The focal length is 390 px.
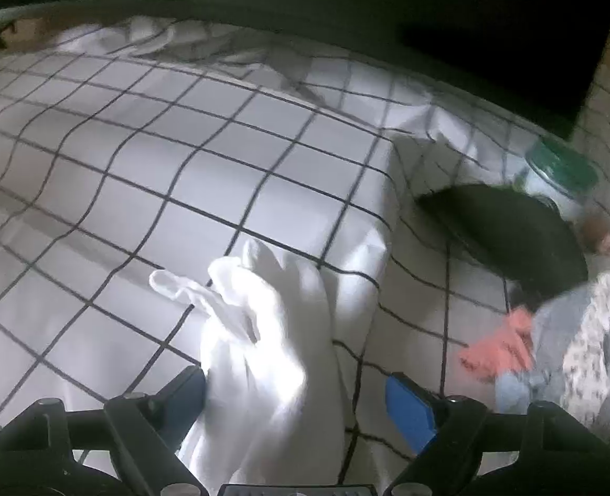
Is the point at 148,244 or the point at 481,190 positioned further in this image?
the point at 481,190

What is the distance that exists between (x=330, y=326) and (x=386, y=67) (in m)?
0.289

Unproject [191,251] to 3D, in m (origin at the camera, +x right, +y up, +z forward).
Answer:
(-0.063, -0.001, 0.215)

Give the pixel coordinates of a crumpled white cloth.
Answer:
(265, 347)

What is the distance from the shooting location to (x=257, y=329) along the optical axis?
160 mm

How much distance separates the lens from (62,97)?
0.274 metres

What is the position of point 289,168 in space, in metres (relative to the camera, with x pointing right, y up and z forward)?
(-0.010, 0.050, 0.248)

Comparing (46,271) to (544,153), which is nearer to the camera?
(46,271)

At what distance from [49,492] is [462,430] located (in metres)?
0.086

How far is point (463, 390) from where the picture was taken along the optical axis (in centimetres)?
18.9

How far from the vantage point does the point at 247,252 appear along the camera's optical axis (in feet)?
0.641

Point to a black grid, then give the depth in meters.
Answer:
[110,147], 0.244 meters

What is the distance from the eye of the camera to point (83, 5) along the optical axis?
1.105 ft

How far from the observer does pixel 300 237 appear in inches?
8.68

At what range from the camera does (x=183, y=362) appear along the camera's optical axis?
6.75 inches

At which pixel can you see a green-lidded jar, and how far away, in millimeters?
[556,173], 273 millimeters

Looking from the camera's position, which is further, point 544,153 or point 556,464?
point 544,153

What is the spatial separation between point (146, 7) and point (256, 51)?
13.0 centimetres

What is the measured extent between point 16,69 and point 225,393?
1.284 ft

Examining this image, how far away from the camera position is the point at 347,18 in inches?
12.25
